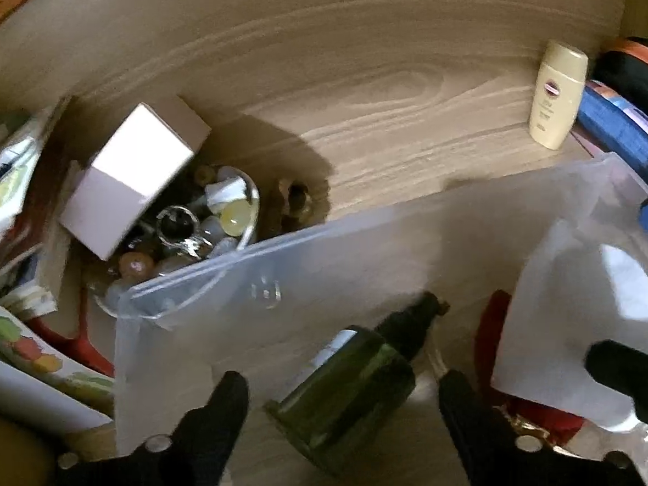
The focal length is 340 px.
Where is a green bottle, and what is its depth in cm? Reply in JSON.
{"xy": [361, 376], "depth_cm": 12.7}
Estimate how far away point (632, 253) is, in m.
0.142
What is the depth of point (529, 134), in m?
0.267
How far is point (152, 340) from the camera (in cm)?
12.9
